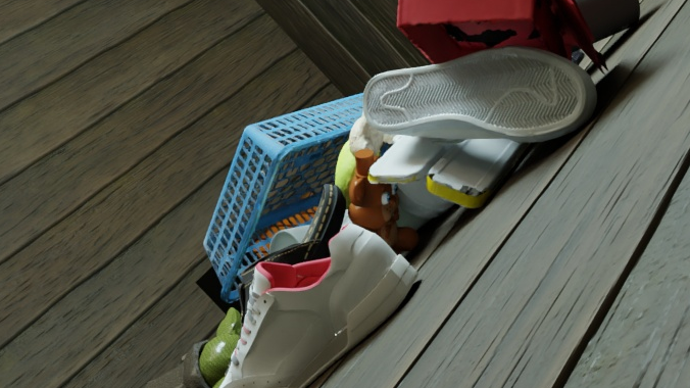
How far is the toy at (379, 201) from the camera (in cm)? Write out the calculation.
Opposite edges: (355, 151), (408, 252)
Actual size across the line of sight ~ 11.9 cm
Size in the image = sqrt((408 - 355)**2 + (252 - 151)**2) = 114 px
Focal length ~ 940 px
Distance = focal length * actual size / size in the image = 940 * 11.9 / 114 = 98.1 cm
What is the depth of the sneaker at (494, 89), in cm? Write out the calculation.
Opposite edges: (363, 95), (597, 95)
Actual size across the line of sight ~ 22.5 cm
Size in the image = 597 - 363 = 234 px
Distance = focal length * actual size / size in the image = 940 * 22.5 / 234 = 90.4 cm
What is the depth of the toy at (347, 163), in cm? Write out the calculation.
Opposite edges: (362, 112), (347, 202)
Actual size across the line of sight ~ 9.9 cm
Size in the image = sqrt((362 - 347)**2 + (202 - 112)**2) = 91 px
Distance = focal length * actual size / size in the image = 940 * 9.9 / 91 = 102.3 cm
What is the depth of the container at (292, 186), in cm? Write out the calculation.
Opposite edges: (313, 105), (229, 303)
Actual size across the line of sight ~ 29.8 cm
Size in the image = sqrt((313 - 229)**2 + (303 - 105)**2) = 215 px
Distance = focal length * actual size / size in the image = 940 * 29.8 / 215 = 130.3 cm
